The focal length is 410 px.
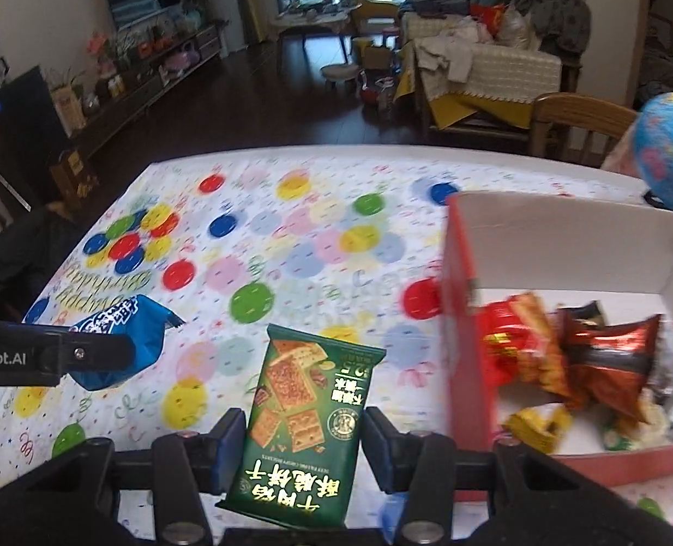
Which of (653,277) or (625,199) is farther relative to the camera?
(625,199)

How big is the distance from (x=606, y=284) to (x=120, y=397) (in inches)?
19.80

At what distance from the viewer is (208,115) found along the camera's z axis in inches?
107.65

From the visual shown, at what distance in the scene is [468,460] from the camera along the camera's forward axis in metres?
0.085

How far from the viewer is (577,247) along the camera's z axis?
339 mm

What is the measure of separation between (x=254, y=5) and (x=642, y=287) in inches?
195.93

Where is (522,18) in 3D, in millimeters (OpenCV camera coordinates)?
(959, -1323, 1622)

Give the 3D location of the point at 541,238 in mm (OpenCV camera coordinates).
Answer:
(187, -35, 339)

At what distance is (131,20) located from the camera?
2.804 m

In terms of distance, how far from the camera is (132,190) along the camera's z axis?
0.597m

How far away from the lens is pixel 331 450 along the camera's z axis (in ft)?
0.437

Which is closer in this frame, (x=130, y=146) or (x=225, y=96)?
(x=130, y=146)

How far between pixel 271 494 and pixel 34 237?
681mm

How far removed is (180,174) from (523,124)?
6.017 ft

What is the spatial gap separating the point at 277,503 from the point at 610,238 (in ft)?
1.213

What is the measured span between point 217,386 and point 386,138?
2092mm

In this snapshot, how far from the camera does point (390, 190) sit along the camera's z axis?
518mm

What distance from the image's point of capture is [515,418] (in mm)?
271

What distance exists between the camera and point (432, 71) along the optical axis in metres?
1.729

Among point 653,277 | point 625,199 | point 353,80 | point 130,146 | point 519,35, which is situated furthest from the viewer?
point 353,80

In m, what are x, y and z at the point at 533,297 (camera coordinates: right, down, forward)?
(0.158, 0.015, 0.298)

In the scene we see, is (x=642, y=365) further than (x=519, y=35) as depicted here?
No

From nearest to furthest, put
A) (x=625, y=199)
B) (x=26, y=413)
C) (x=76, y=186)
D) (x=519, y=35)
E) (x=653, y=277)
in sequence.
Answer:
(x=26, y=413) < (x=653, y=277) < (x=625, y=199) < (x=519, y=35) < (x=76, y=186)
